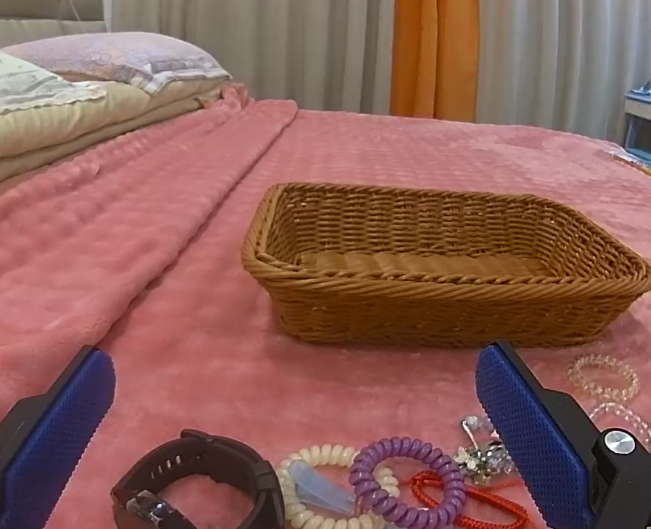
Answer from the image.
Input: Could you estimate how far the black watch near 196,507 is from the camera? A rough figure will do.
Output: The depth is 17 centimeters.
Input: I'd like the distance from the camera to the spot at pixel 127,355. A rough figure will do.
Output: Looks like 26 centimeters.
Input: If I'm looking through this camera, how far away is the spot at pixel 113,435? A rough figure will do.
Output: Depth: 20 centimeters.
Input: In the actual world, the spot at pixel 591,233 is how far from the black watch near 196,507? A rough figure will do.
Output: I get 36 centimeters.
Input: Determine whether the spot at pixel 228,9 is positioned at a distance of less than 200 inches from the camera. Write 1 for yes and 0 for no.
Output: 1
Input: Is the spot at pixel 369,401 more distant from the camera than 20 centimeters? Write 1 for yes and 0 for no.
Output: 1
